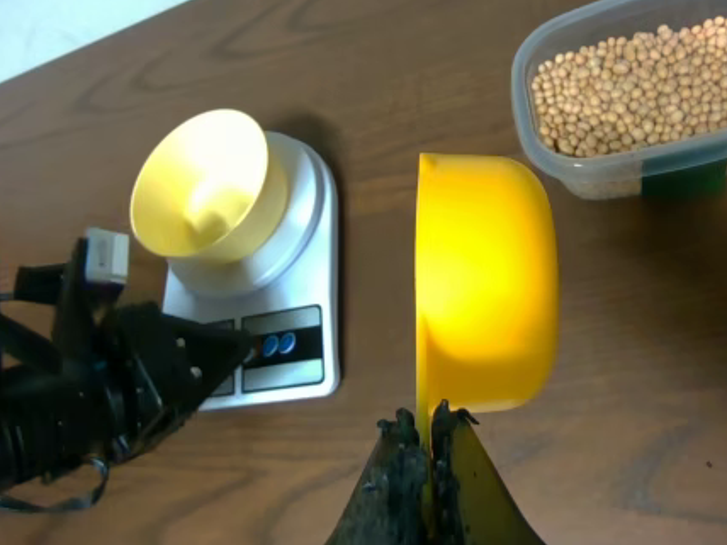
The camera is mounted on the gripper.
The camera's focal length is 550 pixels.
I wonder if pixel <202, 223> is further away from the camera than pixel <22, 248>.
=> No
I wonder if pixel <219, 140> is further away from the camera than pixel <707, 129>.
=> Yes
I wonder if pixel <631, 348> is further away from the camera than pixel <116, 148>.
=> No
